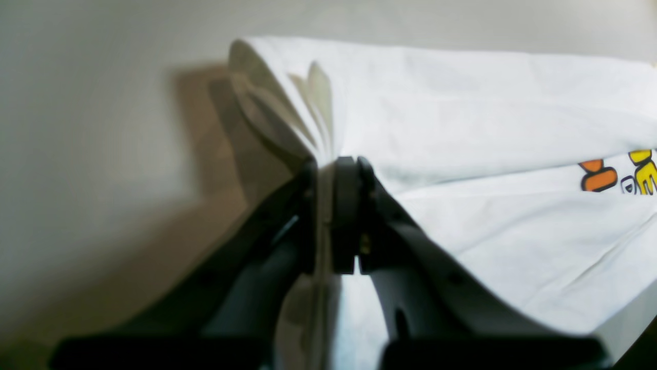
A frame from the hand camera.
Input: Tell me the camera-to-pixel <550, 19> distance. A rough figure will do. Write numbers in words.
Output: Twenty-five centimetres
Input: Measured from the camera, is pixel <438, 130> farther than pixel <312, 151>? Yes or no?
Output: Yes
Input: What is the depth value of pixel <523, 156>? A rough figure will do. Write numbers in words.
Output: Eighteen centimetres
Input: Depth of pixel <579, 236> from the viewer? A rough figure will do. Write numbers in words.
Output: Eighteen centimetres
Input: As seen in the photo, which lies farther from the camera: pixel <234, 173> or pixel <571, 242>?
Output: Pixel <571, 242>
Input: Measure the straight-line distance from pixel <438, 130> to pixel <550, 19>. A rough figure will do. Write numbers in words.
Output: Nineteen centimetres
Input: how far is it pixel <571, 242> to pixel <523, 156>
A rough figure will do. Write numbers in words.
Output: Six centimetres
